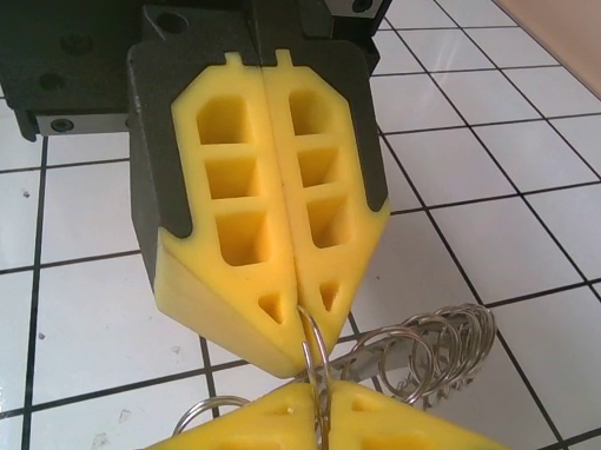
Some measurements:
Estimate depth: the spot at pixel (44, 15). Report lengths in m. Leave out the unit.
0.098
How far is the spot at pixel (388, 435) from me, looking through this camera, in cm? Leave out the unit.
6.9
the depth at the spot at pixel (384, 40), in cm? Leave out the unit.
58.0
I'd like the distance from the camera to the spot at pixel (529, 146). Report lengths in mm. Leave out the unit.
472
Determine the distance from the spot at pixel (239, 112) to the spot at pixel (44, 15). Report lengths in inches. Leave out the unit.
1.8
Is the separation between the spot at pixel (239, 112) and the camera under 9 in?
Yes
